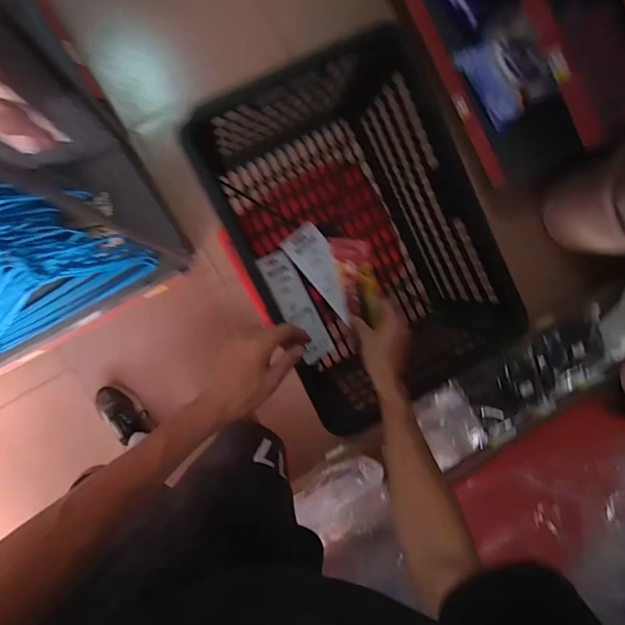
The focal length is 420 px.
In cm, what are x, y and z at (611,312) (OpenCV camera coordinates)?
(93.2, -0.1, 130.5)

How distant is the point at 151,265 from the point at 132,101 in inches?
21.29

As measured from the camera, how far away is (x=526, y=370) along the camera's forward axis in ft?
3.96

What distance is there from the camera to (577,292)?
1.23 m

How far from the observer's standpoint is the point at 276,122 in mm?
687

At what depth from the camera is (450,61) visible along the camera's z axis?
1.21 metres

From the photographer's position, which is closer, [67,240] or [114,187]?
[67,240]

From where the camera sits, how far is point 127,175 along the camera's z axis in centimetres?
108.4

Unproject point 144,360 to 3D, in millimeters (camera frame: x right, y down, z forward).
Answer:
(-509, 145, 1271)

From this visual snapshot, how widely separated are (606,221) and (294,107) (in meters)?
0.93

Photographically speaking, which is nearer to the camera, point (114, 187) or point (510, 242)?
point (114, 187)

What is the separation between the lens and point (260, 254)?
2.667 feet

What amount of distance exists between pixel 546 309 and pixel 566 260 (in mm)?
160

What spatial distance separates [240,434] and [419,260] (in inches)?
19.13

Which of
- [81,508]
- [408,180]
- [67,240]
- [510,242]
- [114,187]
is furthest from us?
[510,242]

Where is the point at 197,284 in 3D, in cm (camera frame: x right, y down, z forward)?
(-35.2, -8.4, 127.9)

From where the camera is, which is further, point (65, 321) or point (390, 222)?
point (65, 321)

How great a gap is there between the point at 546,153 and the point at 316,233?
0.84 metres

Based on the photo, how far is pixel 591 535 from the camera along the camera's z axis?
1.568 ft

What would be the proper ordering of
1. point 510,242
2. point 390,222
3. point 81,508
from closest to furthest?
point 81,508 < point 390,222 < point 510,242

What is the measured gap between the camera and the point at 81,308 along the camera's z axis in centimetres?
110.6

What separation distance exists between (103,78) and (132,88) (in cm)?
8.1

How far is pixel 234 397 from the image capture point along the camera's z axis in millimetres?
421
